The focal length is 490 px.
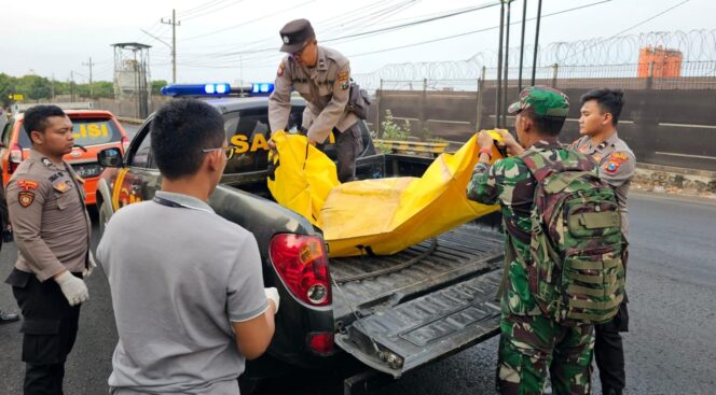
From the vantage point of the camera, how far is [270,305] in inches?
55.0

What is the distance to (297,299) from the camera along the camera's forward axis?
2043 millimetres

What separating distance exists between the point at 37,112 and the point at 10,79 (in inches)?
2665

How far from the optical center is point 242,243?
1.24 metres

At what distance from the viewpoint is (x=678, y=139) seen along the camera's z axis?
34.6ft

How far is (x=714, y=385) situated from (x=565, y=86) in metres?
10.9

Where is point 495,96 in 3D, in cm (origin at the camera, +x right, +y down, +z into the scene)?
(397, -293, 1412)

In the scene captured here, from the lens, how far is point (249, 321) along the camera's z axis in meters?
1.28

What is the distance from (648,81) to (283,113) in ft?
34.2

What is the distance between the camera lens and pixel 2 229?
3.62 m

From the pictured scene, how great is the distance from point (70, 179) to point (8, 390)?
54.5 inches

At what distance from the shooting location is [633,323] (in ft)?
12.5

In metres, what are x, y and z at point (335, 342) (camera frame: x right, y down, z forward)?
(-0.09, 0.62, 2.08)

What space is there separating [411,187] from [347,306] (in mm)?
974

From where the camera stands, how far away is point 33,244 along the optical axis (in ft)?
7.93

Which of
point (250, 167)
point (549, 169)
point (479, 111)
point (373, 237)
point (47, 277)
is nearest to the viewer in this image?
point (549, 169)

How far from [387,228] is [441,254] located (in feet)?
1.66

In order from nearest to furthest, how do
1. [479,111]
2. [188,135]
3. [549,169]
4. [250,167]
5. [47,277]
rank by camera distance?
[188,135] < [549,169] < [47,277] < [250,167] < [479,111]

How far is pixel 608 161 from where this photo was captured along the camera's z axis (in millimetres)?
2664

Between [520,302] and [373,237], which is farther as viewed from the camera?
[373,237]

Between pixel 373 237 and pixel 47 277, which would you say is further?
pixel 373 237

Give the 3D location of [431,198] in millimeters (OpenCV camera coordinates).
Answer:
(415, 6, 2742)

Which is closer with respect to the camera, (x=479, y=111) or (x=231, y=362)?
(x=231, y=362)
